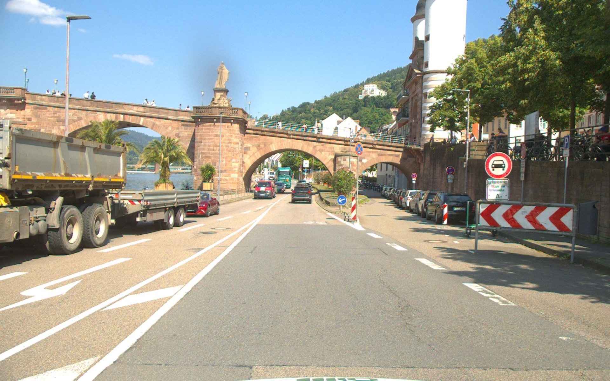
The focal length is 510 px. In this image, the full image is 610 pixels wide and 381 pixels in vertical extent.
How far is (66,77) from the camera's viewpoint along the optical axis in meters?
18.4

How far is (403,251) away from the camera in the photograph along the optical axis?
1253 centimetres

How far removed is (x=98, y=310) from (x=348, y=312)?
3.08 metres

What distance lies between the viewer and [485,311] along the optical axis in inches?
257

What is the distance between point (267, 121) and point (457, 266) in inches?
2201

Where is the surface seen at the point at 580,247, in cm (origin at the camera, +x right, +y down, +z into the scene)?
(684, 145, 1298)

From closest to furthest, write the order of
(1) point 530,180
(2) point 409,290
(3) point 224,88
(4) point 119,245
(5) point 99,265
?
(2) point 409,290
(5) point 99,265
(4) point 119,245
(1) point 530,180
(3) point 224,88

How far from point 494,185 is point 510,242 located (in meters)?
10.7

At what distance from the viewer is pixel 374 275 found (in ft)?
30.0

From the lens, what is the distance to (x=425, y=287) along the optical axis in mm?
8005

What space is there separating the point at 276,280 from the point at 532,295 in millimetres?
3920

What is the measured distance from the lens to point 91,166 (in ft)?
40.5

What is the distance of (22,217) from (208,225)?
10486 millimetres

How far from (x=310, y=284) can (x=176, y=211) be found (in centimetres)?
1268

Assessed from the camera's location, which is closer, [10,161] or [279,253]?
[10,161]

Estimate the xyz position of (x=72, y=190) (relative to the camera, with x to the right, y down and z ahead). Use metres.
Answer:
(-5.45, 0.06, 11.79)

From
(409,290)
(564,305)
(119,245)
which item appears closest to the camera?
(564,305)

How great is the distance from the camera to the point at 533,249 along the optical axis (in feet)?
44.7

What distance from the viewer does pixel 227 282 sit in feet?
27.4

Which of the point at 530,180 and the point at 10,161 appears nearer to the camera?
the point at 10,161

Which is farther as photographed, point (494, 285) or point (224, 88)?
point (224, 88)

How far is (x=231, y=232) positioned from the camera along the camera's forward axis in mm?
17420

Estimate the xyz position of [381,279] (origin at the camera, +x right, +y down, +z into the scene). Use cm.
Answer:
(120, 148, 865)
